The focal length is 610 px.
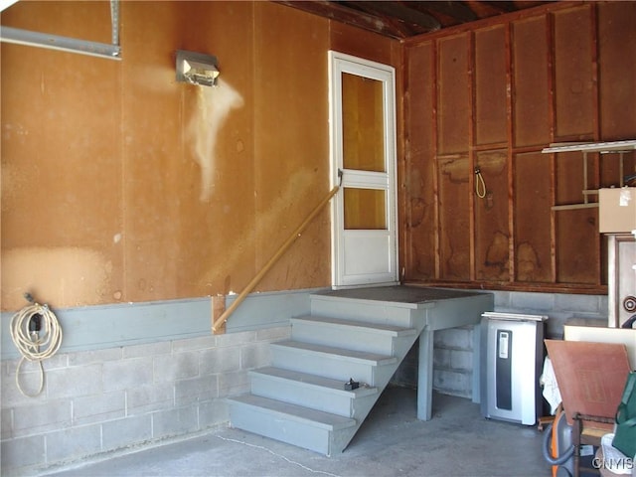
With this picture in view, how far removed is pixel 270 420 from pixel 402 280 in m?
2.51

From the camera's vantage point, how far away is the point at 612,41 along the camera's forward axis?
17.0 ft

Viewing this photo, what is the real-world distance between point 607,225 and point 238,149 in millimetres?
2876

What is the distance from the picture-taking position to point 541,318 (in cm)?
502

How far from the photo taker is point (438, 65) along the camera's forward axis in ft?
20.7

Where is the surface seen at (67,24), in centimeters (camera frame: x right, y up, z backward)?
(-171, 146, -413)

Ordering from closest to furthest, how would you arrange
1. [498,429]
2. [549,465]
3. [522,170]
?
[549,465] < [498,429] < [522,170]

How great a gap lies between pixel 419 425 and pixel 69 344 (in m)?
2.78

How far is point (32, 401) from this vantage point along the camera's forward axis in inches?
154

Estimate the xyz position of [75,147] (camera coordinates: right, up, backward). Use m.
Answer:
(-1.67, 0.62, -4.16)

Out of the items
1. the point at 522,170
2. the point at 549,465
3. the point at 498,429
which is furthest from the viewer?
the point at 522,170

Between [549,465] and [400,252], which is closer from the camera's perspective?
[549,465]

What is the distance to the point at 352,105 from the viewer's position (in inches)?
239

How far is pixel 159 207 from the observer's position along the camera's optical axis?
15.0ft

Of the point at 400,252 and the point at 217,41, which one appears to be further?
the point at 400,252

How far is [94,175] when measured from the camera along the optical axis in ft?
14.0

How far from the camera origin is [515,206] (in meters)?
5.75

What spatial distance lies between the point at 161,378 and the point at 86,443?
2.19 feet

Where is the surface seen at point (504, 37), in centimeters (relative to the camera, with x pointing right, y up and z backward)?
(179, 193, -581)

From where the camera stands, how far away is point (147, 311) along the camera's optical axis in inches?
176

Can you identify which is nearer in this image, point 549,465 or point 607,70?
point 549,465

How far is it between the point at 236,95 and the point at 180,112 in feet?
1.87

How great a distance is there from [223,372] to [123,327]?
96 centimetres
